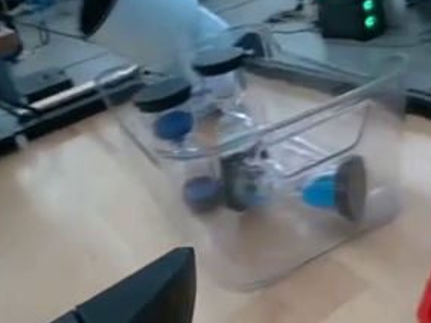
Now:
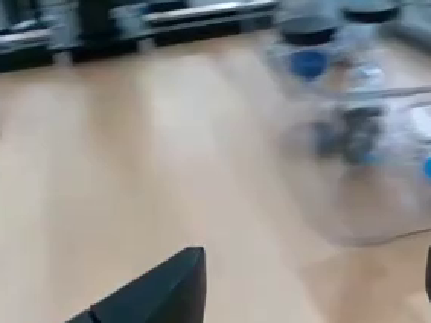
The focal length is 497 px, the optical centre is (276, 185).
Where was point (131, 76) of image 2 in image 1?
[12, 175]
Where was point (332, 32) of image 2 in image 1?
[190, 90]
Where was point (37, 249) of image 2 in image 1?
out of view
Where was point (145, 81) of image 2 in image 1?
[27, 176]
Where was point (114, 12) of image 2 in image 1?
out of view
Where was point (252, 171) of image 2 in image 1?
[147, 242]
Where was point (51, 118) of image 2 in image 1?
out of view
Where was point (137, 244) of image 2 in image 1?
out of view
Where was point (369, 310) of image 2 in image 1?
out of view
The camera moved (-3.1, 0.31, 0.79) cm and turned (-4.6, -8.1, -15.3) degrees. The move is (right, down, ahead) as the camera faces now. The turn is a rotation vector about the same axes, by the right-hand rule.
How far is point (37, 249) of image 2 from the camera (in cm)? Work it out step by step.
In image 1: out of view, so can't triangulate
Depth by eye ~ 32.6 cm
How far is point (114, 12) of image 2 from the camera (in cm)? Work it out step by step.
In image 1: out of view, so can't triangulate
Depth by eye ~ 64.2 cm
